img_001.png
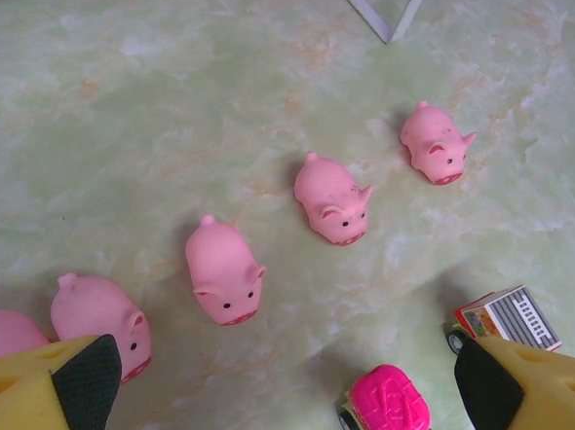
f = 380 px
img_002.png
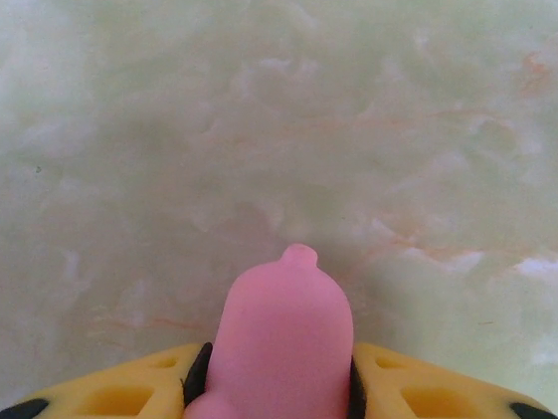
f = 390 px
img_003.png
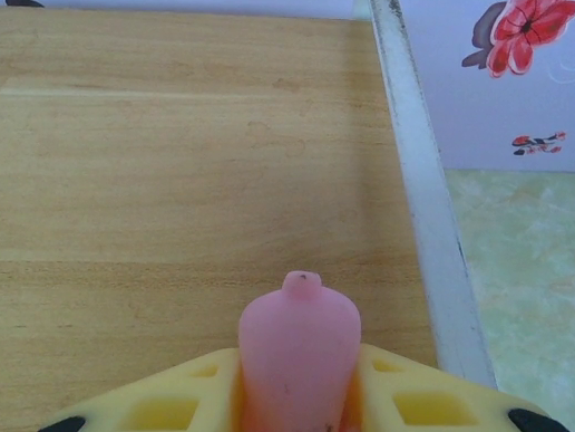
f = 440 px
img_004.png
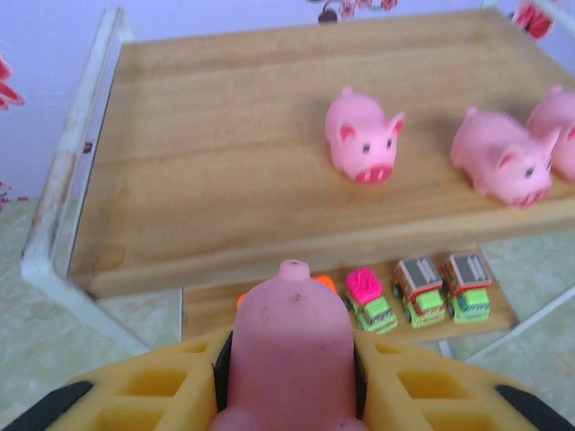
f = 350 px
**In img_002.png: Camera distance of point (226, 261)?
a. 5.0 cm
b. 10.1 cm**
b

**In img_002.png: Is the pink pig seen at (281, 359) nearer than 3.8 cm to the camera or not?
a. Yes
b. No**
b

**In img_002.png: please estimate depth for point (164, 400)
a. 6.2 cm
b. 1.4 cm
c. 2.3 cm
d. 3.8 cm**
a

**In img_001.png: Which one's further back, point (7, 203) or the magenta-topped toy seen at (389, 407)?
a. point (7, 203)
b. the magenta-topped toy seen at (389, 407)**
a

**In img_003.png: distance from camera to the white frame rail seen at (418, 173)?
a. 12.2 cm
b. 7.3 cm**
a

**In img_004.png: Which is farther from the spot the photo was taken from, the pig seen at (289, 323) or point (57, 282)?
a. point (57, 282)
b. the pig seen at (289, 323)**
a

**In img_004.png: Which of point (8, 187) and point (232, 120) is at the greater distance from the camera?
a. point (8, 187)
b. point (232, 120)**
a

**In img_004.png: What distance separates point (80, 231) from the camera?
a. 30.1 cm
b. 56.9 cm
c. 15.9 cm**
c

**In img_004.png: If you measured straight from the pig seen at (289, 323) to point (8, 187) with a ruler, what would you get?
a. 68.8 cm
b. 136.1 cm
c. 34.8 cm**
a

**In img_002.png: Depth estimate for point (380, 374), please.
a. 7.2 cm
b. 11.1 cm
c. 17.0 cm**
a

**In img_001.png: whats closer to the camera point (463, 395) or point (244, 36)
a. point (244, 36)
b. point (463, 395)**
b

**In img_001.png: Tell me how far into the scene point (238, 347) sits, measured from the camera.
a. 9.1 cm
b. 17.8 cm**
b

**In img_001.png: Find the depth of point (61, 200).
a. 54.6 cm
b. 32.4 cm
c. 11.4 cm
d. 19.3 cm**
d

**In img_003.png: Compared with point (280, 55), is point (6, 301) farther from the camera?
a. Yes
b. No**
b

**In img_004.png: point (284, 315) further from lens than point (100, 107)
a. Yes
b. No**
b

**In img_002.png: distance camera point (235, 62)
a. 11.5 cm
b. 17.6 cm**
a

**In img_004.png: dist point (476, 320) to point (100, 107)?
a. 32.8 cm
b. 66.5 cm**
a

